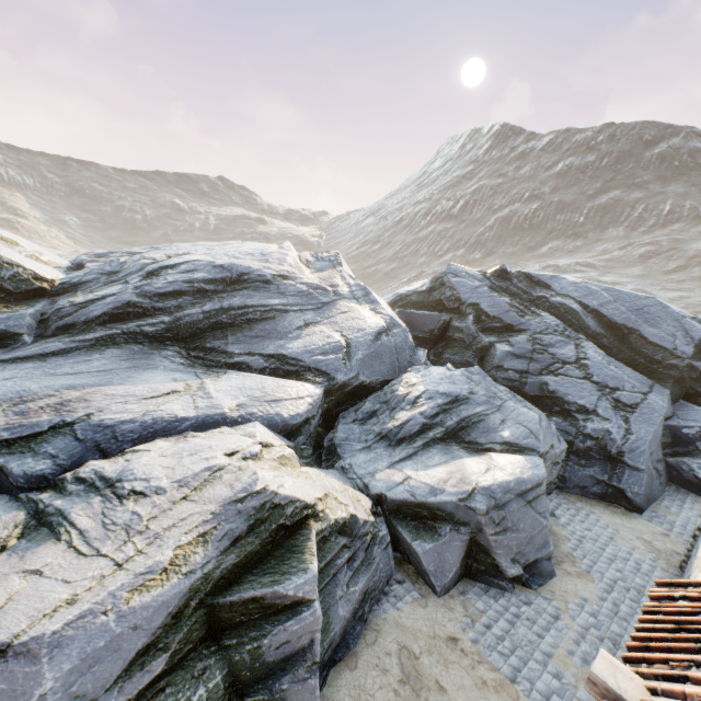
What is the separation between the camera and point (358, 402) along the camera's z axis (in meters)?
12.2

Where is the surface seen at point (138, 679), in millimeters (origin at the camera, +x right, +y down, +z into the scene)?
(-2281, 3542, 3771)

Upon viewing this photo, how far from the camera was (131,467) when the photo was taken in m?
6.10

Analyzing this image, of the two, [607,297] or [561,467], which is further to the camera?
[607,297]

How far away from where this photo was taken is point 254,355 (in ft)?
37.8

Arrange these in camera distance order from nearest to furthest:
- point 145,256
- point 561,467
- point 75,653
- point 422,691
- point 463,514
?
point 75,653
point 422,691
point 463,514
point 561,467
point 145,256

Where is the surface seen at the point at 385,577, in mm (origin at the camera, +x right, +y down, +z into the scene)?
(772, 5086, 7844)

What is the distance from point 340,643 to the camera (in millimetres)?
6445

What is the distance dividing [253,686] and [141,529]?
258 cm

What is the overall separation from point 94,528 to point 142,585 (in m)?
1.64

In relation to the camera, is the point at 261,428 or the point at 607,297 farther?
the point at 607,297

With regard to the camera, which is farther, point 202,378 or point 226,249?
point 226,249

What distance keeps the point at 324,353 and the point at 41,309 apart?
10.5 metres

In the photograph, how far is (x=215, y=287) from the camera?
13.7 m

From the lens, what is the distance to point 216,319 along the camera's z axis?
41.8ft

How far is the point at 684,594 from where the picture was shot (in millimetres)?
4516

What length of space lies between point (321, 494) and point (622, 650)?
22.4ft

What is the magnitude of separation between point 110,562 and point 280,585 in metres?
2.20

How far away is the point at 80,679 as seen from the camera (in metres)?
3.51

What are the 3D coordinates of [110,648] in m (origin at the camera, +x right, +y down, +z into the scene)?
(-2.54, 3.16, 3.71)

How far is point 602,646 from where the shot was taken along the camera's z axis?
278 inches

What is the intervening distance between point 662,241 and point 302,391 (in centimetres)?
7344

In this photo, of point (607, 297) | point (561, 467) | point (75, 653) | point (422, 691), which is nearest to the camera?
point (75, 653)
